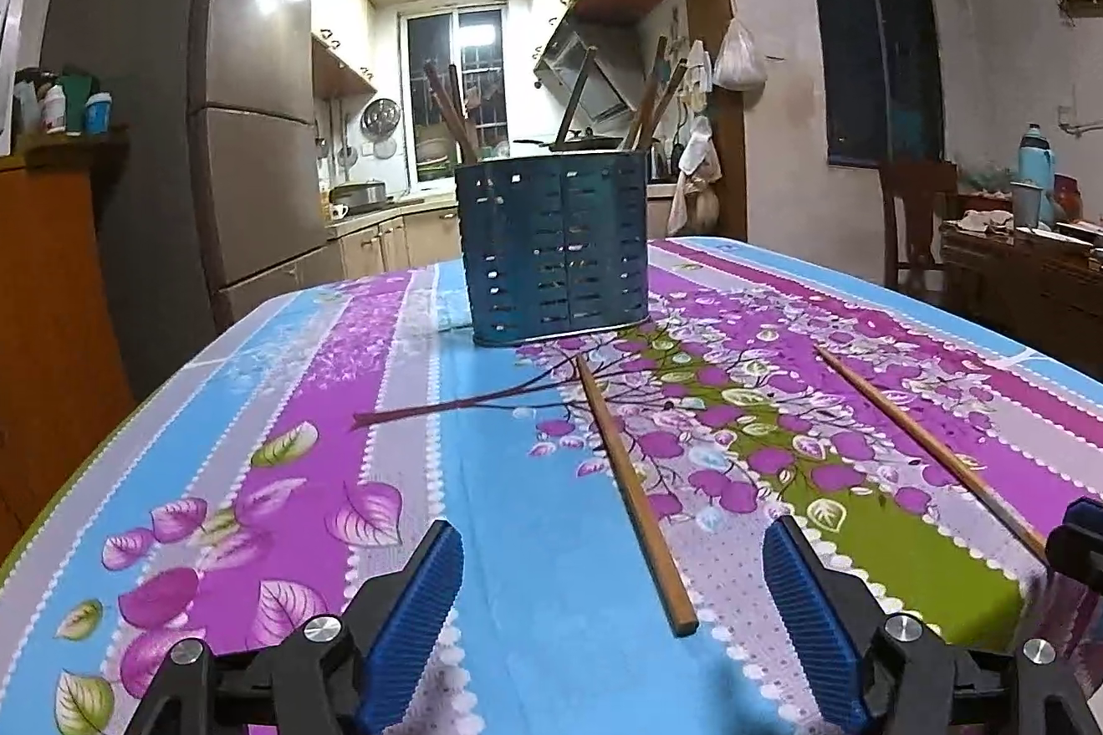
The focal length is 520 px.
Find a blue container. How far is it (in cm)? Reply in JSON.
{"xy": [549, 229], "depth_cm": 36.6}
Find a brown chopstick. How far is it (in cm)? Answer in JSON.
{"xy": [665, 573], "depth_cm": 16.4}
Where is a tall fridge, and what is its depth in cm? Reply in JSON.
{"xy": [210, 225], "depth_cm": 69.7}
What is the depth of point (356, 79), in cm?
244.0
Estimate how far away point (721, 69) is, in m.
1.402
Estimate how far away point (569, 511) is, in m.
0.204
